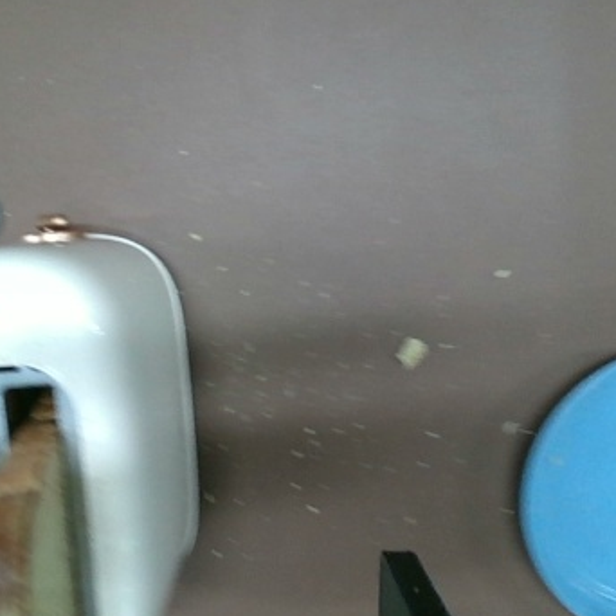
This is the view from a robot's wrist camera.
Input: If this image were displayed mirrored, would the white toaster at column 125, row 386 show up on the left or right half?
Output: right
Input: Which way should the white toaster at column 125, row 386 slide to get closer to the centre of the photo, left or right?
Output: right
